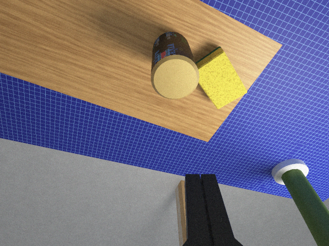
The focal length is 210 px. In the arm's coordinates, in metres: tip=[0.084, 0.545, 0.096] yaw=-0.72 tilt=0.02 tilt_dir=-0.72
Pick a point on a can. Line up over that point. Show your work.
Can: at (173, 66)
Where the gripper would land: (179, 75)
Offset right in the picture ~ -0.008 m
Offset up in the picture ~ 0.011 m
Picture right, in the arm's axes = (cos(yaw), sin(yaw)) = (cos(-0.72), sin(-0.72)) = (0.752, -0.659)
Picture up, in the arm's axes = (-sin(yaw), cos(yaw)) = (0.659, 0.752)
Move = offset right * picture right + offset up * picture up = -0.008 * (0.752, -0.659) + 0.011 * (0.659, 0.752) = (0.001, 0.014) m
Goal = tip + move = (0.084, 0.545) + (0.001, 0.014) = (0.085, 0.559) m
Length of the move = sqrt(0.001**2 + 0.014**2) = 0.014 m
Lined up to begin with (within 0.02 m)? 0.014 < 0.02, so yes
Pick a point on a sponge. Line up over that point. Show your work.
Sponge: at (219, 78)
Where the gripper would land: (179, 75)
Offset right in the picture ~ 0.082 m
Offset up in the picture ~ -0.050 m
Picture right, in the arm's axes = (cos(yaw), sin(yaw)) = (cos(-0.72), sin(-0.72)) = (0.752, -0.659)
Picture up, in the arm's axes = (-sin(yaw), cos(yaw)) = (0.659, 0.752)
Move = offset right * picture right + offset up * picture up = 0.082 * (0.752, -0.659) + (-0.050) * (0.659, 0.752) = (0.029, -0.092) m
Goal = tip + move = (0.084, 0.545) + (0.029, -0.092) = (0.113, 0.453) m
Length of the move = sqrt(0.029**2 + (-0.092)**2) = 0.096 m
Lined up to begin with (within 0.02 m)? 0.096 >= 0.02, so no
